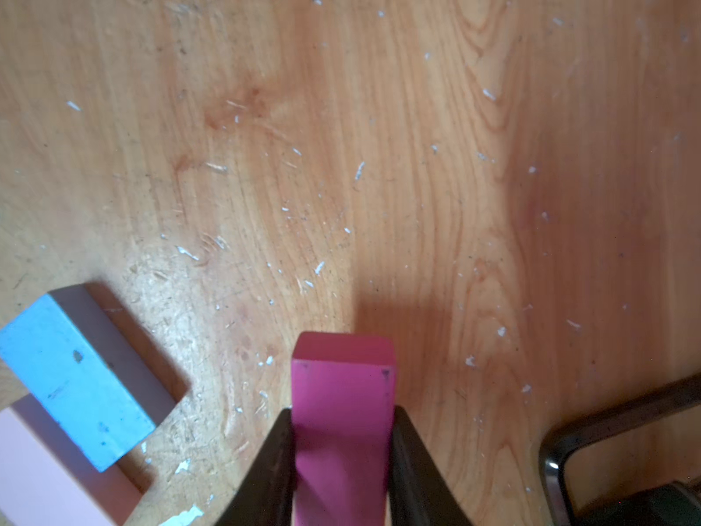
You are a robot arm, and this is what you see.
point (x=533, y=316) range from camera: 127 mm
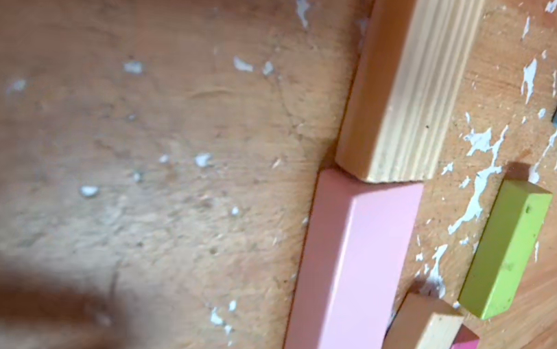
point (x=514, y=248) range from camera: 193 mm
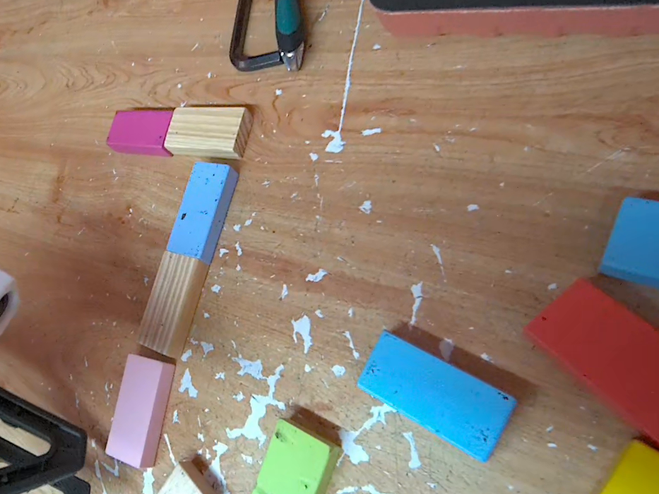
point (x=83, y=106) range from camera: 390 mm
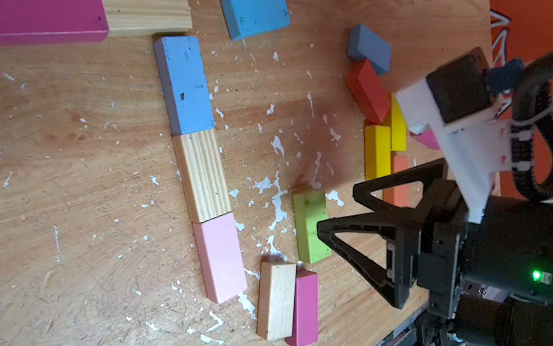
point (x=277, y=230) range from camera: 306 mm
